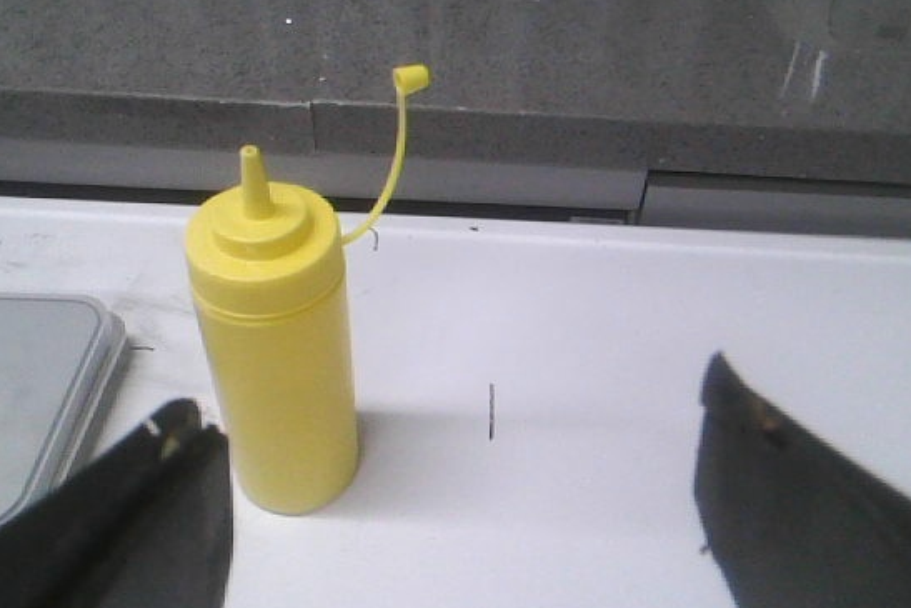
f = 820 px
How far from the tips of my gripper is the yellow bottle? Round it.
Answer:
8 inches
